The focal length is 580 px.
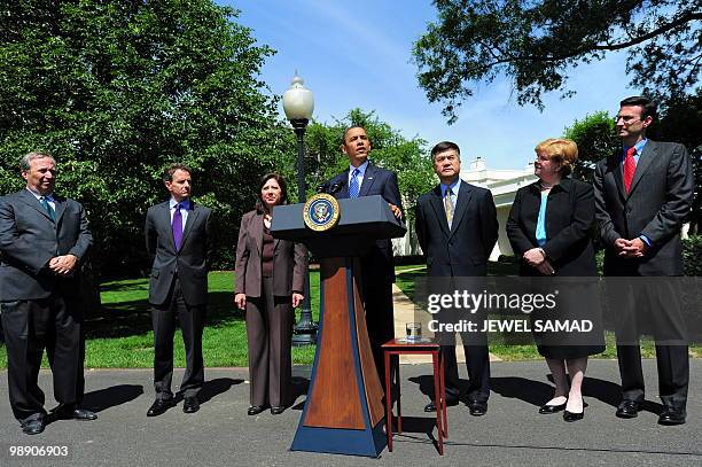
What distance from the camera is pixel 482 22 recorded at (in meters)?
15.9

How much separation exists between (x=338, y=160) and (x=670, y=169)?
43468 millimetres

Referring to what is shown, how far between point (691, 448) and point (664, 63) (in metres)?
13.8

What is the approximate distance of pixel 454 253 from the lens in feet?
16.5

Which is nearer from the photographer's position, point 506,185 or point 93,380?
point 93,380

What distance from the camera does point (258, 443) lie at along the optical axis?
4273 millimetres

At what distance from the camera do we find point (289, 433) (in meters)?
4.51

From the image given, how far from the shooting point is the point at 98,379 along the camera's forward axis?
7.05m

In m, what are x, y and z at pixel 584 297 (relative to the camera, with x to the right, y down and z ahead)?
(1.95, 0.54, 4.81)

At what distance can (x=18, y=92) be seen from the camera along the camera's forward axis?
10.5m

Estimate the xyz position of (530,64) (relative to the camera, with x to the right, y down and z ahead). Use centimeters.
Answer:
(491, -461, 1579)

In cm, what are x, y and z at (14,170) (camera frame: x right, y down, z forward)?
(-601, -113, 1030)

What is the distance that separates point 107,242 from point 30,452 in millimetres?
8989

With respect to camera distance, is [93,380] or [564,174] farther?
[93,380]

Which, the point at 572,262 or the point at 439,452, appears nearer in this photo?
the point at 439,452

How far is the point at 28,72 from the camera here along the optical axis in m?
10.5

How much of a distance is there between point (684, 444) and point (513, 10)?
1394cm

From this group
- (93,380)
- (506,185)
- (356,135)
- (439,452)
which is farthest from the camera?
(506,185)

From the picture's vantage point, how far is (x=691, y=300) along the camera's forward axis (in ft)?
29.9

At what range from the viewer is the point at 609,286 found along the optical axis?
4.93 m

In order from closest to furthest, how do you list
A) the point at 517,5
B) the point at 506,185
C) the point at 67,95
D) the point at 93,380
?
1. the point at 93,380
2. the point at 67,95
3. the point at 517,5
4. the point at 506,185

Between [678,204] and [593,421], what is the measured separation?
1837 mm

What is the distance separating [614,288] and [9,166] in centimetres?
1005
